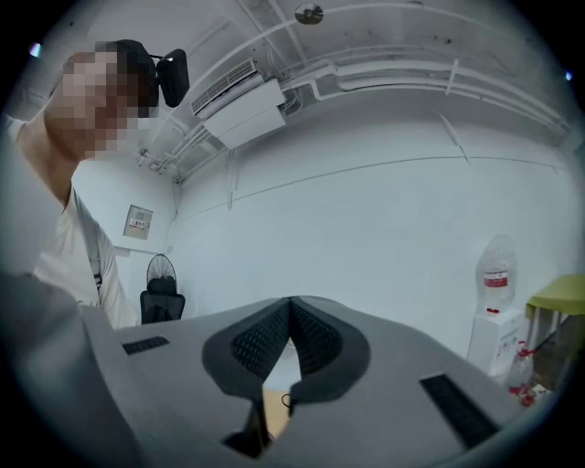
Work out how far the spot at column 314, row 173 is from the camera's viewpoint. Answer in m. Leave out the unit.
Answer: 1.3
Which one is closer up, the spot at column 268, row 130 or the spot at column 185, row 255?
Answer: spot at column 268, row 130
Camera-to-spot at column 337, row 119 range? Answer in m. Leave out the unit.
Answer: 1.3
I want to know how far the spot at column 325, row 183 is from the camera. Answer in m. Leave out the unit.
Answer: 1.2
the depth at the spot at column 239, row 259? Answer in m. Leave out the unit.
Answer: 1.4
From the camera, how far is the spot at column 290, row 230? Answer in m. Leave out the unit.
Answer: 1.2
